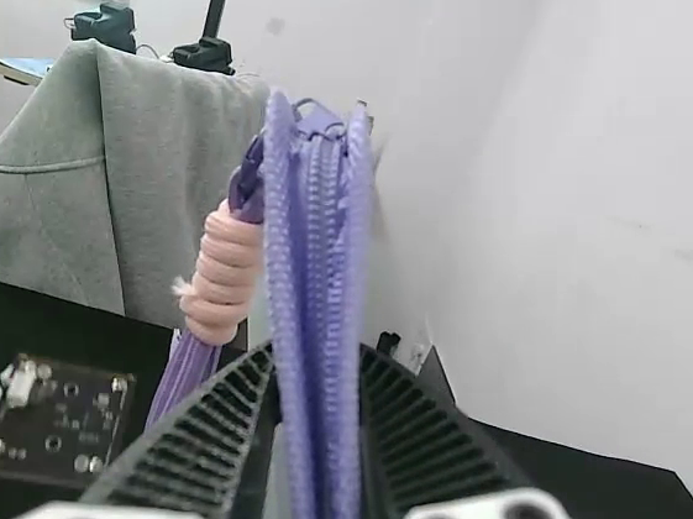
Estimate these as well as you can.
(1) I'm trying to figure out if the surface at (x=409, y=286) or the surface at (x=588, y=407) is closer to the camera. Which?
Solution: the surface at (x=588, y=407)
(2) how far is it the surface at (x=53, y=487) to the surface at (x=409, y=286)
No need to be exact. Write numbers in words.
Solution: one hundred twenty-seven centimetres
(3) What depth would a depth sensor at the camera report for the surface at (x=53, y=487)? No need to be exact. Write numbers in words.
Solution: thirty-six centimetres
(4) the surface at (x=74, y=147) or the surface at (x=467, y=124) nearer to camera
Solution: the surface at (x=74, y=147)
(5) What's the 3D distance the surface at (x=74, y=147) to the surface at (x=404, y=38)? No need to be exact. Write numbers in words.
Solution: one hundred twenty-two centimetres
